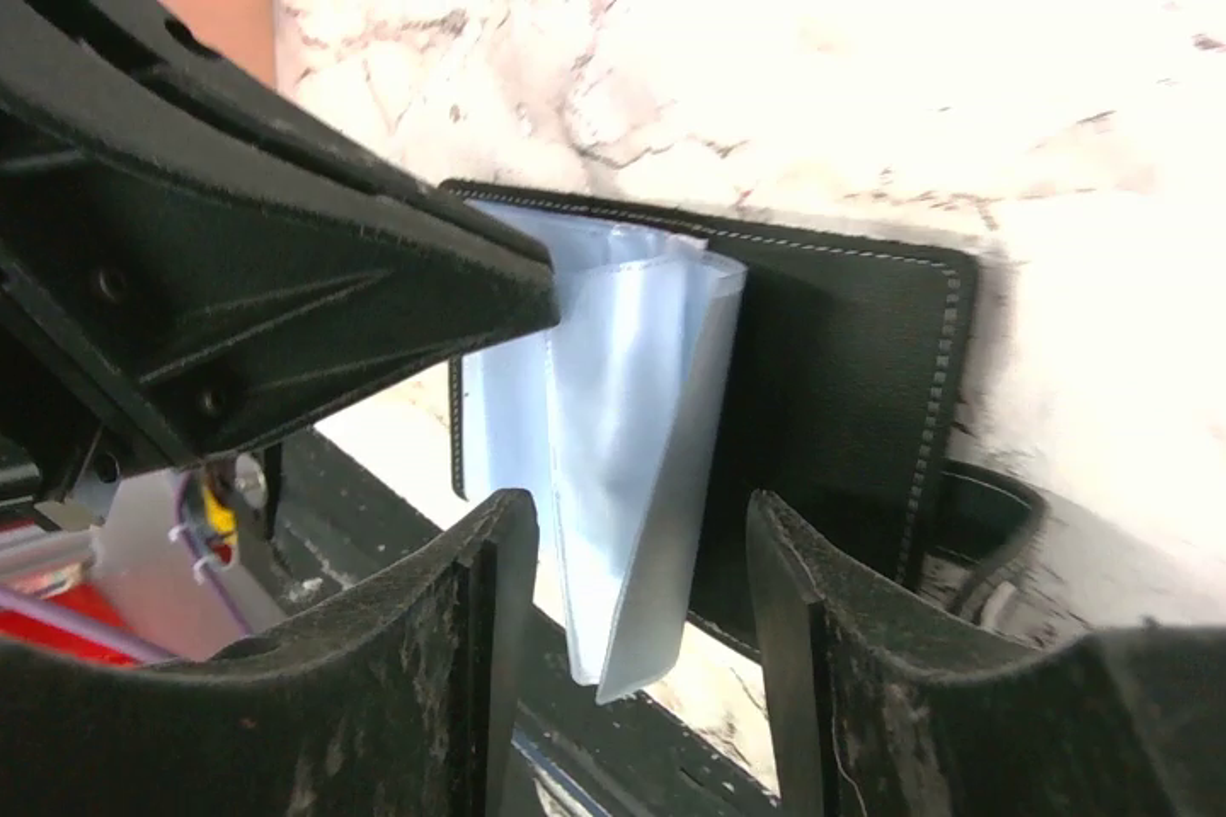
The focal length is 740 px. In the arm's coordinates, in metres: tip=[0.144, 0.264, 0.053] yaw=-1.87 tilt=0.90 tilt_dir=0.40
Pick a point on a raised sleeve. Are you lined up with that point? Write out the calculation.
Raised sleeve: pixel (629, 428)
Going straight down, the gripper lands at: (679, 489)
Gap right in the image ≈ -0.009 m
Gap up in the image ≈ 0.014 m
Image right, in the arm's axes = (cos(yaw), sin(yaw)) = (cos(-1.87), sin(-1.87)) = (-0.295, -0.956)
Image up, in the arm's axes = (-sin(yaw), cos(yaw)) = (0.956, -0.295)
Move = gap right × image right + gap up × image up = -0.009 × (-0.295, -0.956) + 0.014 × (0.956, -0.295) = (0.016, 0.004) m
Goal = tip + move = (0.144, 0.264) + (0.016, 0.004) = (0.160, 0.268) m
Distance to move = √(0.016² + 0.004²) = 0.016 m
Lined up (within 0.02 m)? 0.016 < 0.02, so yes
